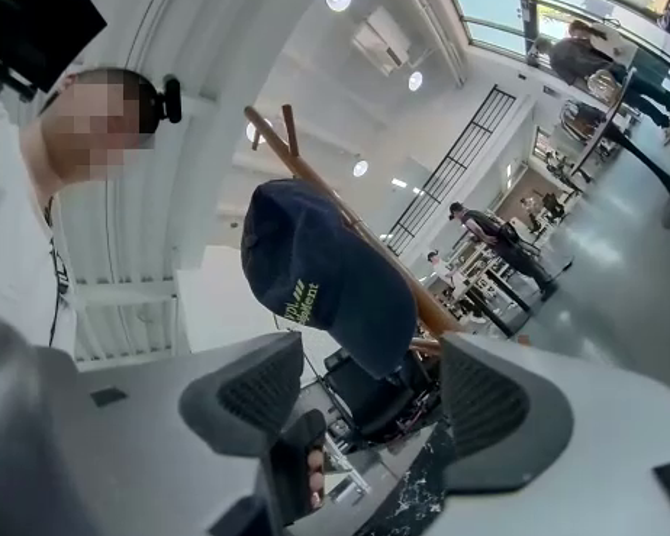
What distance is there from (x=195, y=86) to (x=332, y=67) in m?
4.25

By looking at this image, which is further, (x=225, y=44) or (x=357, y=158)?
(x=357, y=158)

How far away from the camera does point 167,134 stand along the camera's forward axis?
1.27 metres

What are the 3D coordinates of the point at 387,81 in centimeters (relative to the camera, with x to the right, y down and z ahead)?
(133.2, -499.7, 444.5)

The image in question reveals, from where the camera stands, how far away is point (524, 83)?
9.522 ft

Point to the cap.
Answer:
[327, 274]

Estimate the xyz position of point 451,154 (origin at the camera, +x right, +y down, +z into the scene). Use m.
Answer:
(3.406, -3.266, 5.235)

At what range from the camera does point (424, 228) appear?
626.4cm

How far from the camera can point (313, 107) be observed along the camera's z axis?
4416 mm

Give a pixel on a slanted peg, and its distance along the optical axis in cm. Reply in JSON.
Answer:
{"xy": [289, 125], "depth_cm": 35.4}

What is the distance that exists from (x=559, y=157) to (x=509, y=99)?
2.44 metres

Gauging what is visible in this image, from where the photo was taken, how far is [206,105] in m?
1.15

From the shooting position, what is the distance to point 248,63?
1012mm

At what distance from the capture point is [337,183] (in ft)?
21.90

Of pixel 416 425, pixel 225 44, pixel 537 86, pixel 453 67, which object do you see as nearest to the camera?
pixel 225 44

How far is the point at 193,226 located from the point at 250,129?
3.14 metres

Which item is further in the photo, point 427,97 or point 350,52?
point 427,97

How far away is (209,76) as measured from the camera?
109.3 cm

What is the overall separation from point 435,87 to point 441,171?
2.81m
